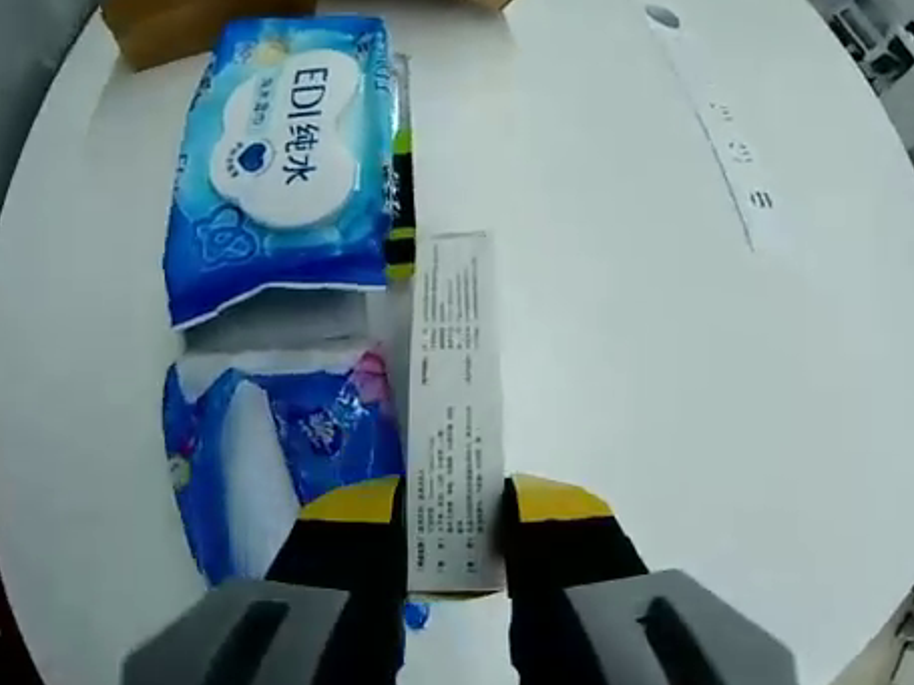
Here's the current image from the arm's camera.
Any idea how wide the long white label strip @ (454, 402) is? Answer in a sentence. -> The span of the long white label strip @ (454, 402) from edge to edge is 2.6 cm.
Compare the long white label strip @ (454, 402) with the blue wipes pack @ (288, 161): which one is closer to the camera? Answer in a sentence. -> Between the long white label strip @ (454, 402) and the blue wipes pack @ (288, 161), the one more in the foreground is the long white label strip.
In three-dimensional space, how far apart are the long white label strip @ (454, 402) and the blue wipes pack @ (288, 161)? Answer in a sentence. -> The actual distance between the long white label strip @ (454, 402) and the blue wipes pack @ (288, 161) is close to 13.1 cm.
